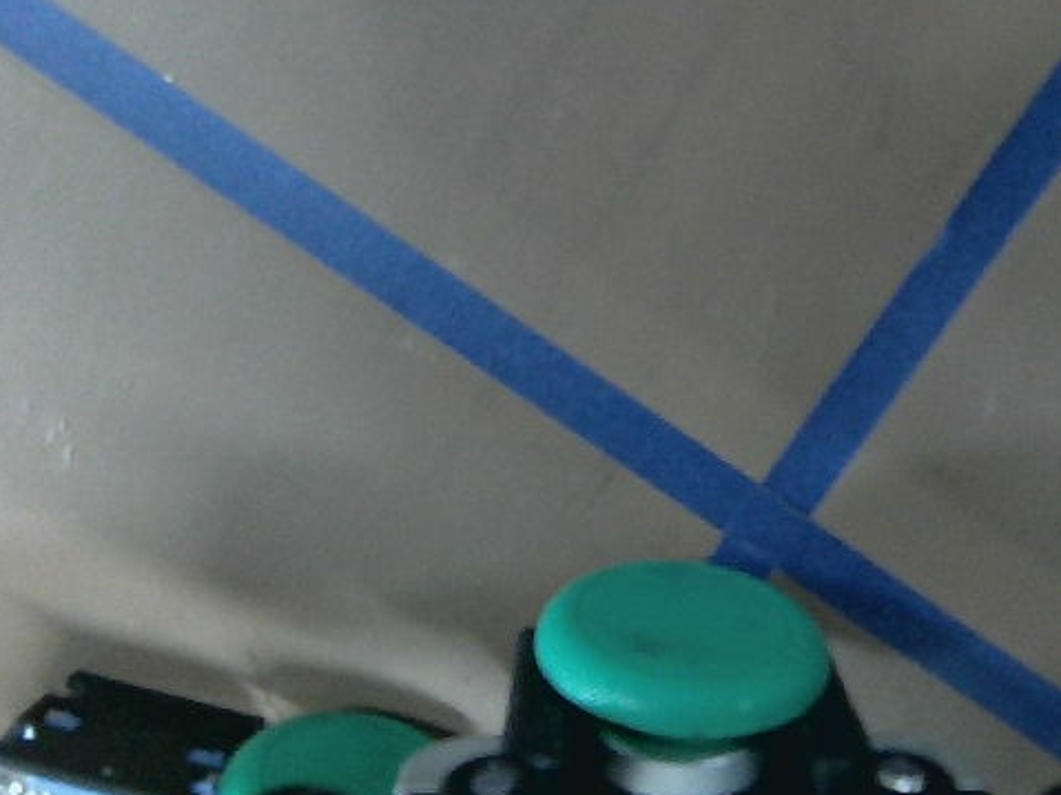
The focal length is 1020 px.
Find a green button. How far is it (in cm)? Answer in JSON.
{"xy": [685, 652], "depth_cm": 13.5}
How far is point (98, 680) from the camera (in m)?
0.16
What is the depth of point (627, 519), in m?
0.17
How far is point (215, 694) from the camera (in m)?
0.17
